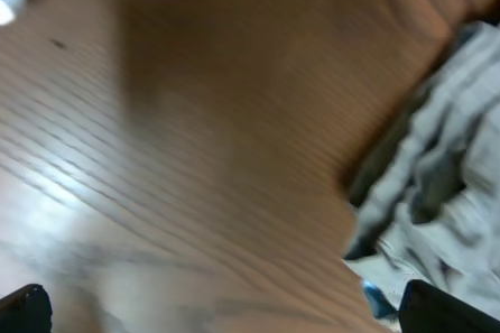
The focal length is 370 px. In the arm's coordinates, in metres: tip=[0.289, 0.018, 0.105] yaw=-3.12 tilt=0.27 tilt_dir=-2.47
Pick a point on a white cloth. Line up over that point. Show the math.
White cloth: at (488, 142)
Going straight down, the gripper lands at: (171, 170)
Offset right in the picture ≈ 0.199 m
Offset up in the picture ≈ 0.013 m
Picture right, in the arm's axes = (cos(yaw), sin(yaw)) = (cos(-3.12), sin(-3.12)) = (-1.000, -0.022)
Picture up, in the arm's axes = (-sin(yaw), cos(yaw)) = (0.022, -1.000)
Move = offset right * picture right + offset up * picture up = 0.199 * (-1.000, -0.022) + 0.013 * (0.022, -1.000) = (-0.199, -0.017) m
Goal = tip + move = (0.289, 0.018) + (-0.199, -0.017) = (0.090, 0.001) m
Distance to move = sqrt((-0.199)^2 + (-0.017)^2) = 0.200 m
Lined up before the move (within 0.02 m)? 0.200 >= 0.02, so no
